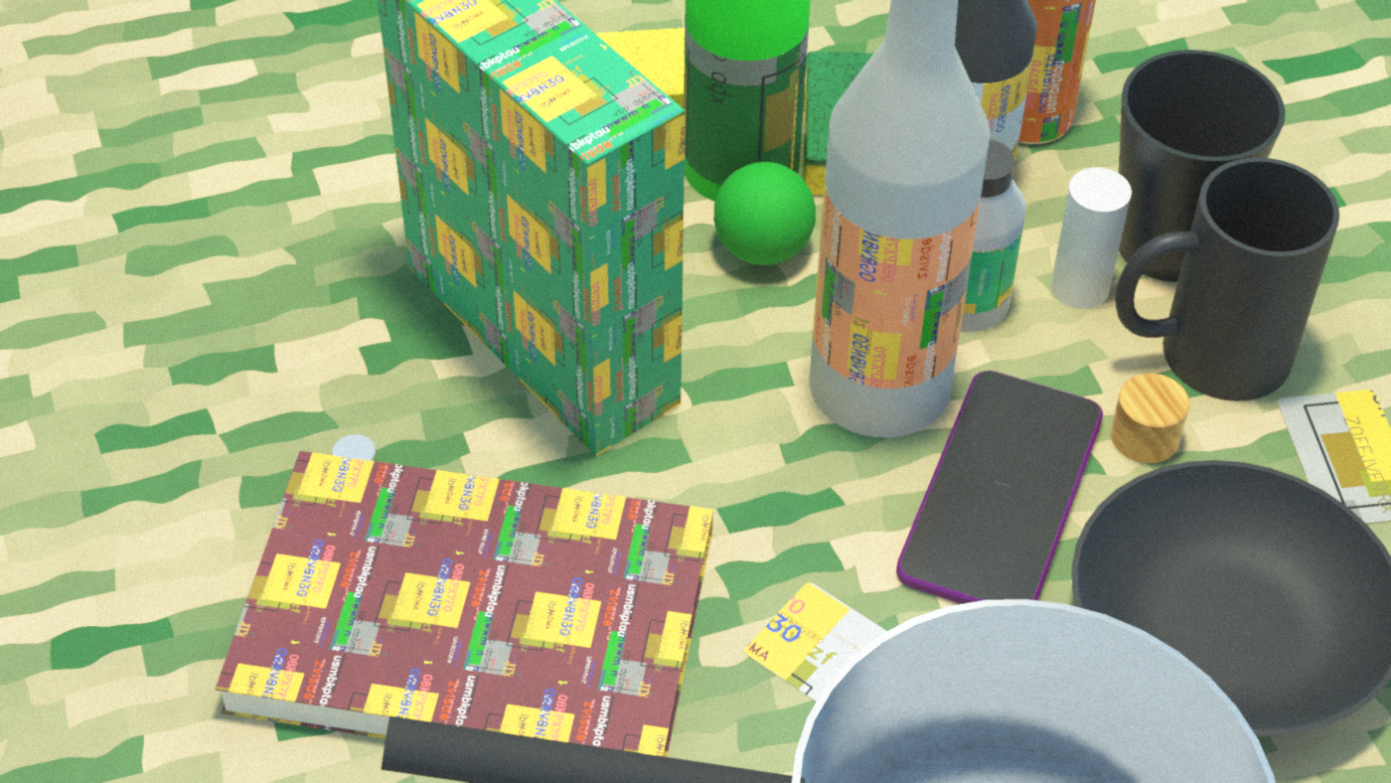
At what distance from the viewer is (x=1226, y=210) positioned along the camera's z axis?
1.22 metres

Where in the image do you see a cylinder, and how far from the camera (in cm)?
[1150,417], 118.6 cm

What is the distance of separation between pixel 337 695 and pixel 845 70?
0.50 m

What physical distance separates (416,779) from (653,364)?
0.25 metres

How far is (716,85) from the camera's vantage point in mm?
1258

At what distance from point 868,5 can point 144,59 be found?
0.44m

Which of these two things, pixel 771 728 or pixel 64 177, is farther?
pixel 64 177

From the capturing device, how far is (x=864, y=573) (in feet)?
3.80

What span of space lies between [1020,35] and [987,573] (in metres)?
0.29

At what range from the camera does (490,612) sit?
1.11 meters

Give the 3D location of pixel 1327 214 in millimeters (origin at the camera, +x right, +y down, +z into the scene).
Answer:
(322, -90, 1180)

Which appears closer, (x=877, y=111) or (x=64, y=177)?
(x=877, y=111)

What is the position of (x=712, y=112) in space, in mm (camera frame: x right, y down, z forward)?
(10, -153, 1274)

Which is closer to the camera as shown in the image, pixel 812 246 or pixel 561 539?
pixel 561 539

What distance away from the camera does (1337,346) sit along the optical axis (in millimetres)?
1261

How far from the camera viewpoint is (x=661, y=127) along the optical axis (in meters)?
1.06

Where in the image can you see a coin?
(355, 447)

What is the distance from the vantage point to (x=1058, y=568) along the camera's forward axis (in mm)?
1163

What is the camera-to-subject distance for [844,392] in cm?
119.9
